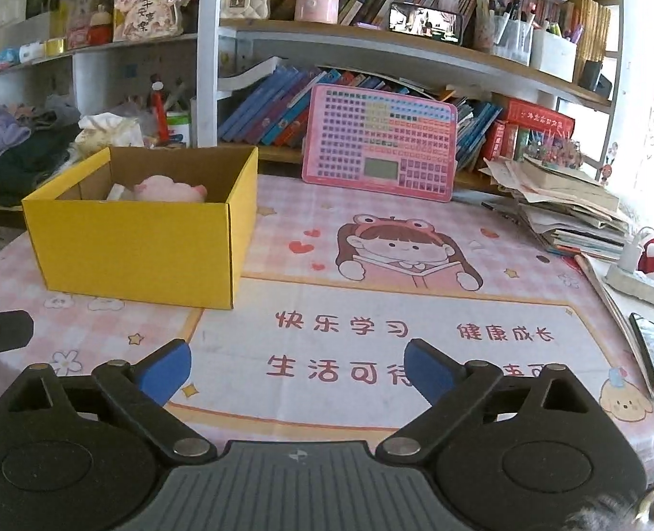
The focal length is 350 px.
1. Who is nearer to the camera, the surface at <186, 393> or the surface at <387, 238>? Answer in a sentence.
It's the surface at <186, 393>.
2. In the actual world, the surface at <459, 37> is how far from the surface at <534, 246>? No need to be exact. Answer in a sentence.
I'd say 17 in.
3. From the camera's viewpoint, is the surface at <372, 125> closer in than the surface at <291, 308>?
no
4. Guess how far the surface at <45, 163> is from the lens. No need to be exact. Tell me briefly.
Roughly 21 in.
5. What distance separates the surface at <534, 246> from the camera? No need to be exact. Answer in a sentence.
I'd estimate 24 in.
